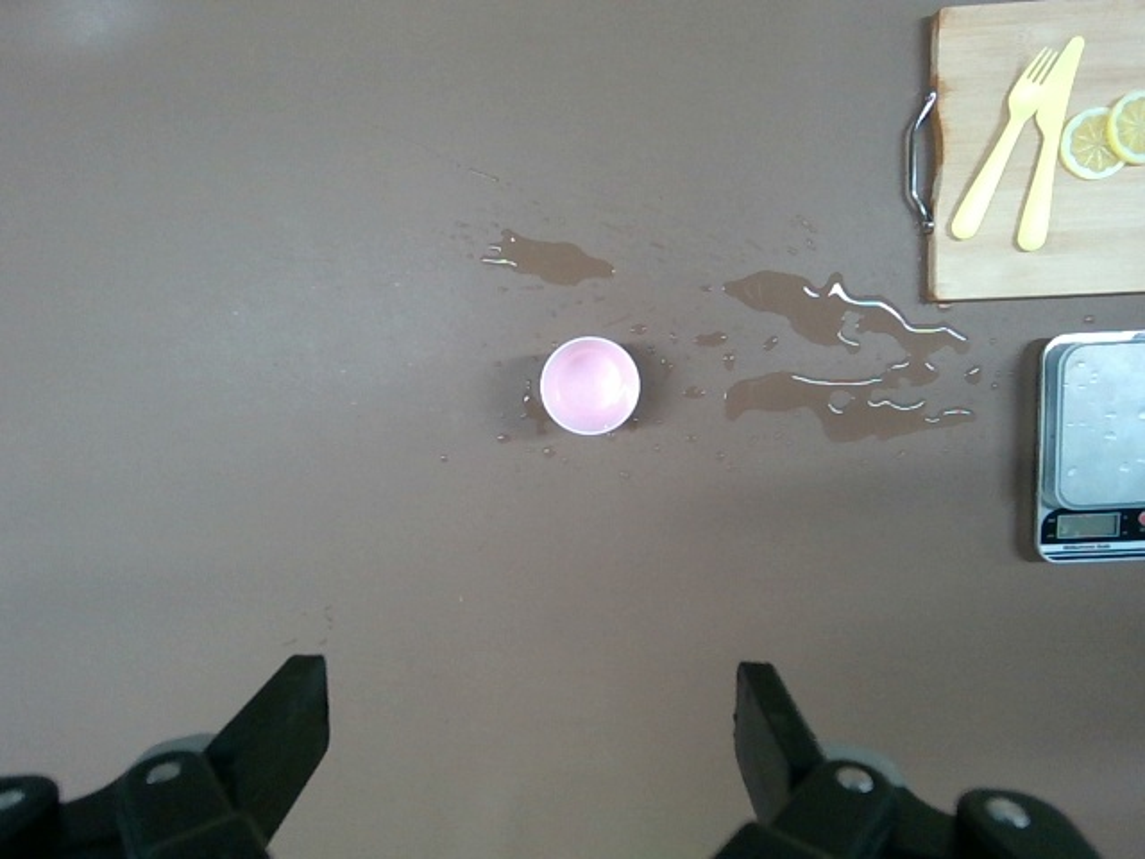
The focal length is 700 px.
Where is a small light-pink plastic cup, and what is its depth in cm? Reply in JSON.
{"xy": [591, 380], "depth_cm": 56.4}
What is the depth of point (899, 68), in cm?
58.5
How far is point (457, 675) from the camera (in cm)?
66.1
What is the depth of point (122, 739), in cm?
67.4
